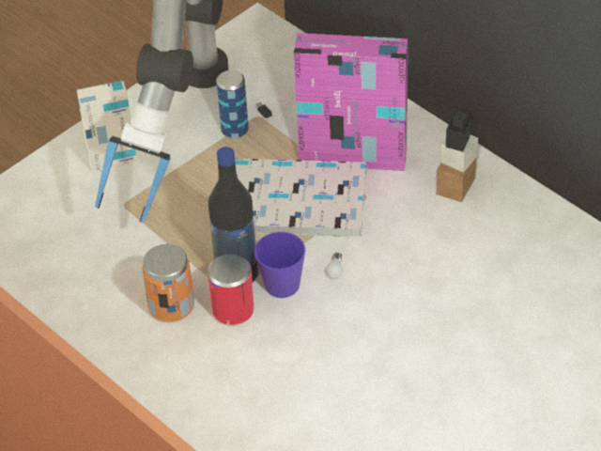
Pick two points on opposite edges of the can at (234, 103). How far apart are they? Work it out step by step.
True span ~ 5.1 cm
Endpoints: (219, 105), (246, 103)
Apparent span = sqrt((246 - 219)**2 + (105 - 103)**2) = 27 px
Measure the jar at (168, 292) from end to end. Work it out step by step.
True span ~ 13.7 cm
Endpoints: (163, 244), (172, 320)
Apparent span = sqrt((172 - 163)**2 + (320 - 244)**2) = 77 px
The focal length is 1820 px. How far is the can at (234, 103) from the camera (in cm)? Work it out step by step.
Distance = focal length * true span / apparent span = 1820 * 5.1 / 27 = 343.8 cm
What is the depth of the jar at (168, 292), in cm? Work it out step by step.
Distance = focal length * true span / apparent span = 1820 * 13.7 / 77 = 323.8 cm
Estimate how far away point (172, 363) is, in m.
3.098
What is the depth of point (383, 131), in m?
3.314
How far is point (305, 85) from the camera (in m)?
3.253
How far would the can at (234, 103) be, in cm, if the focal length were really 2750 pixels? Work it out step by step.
Distance = focal length * true span / apparent span = 2750 * 5.1 / 27 = 519.4 cm
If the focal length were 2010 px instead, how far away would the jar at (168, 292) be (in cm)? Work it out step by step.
Distance = focal length * true span / apparent span = 2010 * 13.7 / 77 = 357.6 cm
